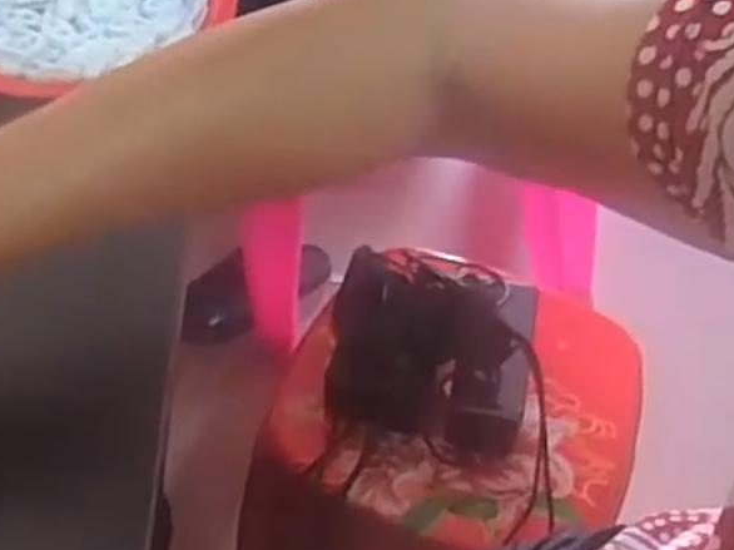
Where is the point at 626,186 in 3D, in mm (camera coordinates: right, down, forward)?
(88, -30, 340)

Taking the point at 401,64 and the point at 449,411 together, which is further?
the point at 449,411

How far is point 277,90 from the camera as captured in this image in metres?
0.34

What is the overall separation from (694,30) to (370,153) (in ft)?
0.40

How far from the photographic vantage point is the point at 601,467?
2.429 feet

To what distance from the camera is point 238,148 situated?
343 millimetres

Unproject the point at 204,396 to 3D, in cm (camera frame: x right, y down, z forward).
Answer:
(-19.3, 14.4, 119.9)

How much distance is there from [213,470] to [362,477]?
46.9 centimetres

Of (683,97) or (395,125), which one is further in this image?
(395,125)

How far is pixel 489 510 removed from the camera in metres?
0.71

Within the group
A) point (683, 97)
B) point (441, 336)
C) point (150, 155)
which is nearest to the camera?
point (683, 97)

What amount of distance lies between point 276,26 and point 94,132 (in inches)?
2.84

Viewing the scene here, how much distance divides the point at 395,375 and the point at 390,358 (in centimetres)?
1.5

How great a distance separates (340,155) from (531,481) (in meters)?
0.44

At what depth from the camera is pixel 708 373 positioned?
2.547ft

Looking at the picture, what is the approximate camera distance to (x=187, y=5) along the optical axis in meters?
0.55

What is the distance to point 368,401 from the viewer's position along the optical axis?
758 millimetres

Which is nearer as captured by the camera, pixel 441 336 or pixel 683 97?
pixel 683 97

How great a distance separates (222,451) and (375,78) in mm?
884

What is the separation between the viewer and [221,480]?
3.771ft

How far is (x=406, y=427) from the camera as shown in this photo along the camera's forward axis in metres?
0.76

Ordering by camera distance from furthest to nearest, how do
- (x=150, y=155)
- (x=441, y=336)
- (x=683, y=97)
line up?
(x=441, y=336)
(x=150, y=155)
(x=683, y=97)

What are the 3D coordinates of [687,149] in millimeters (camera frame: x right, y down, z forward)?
(88, -34, 277)
